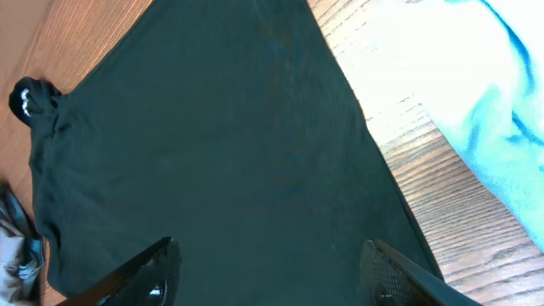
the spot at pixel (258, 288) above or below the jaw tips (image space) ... below
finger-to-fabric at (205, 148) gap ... 24.5cm
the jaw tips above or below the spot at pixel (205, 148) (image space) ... below
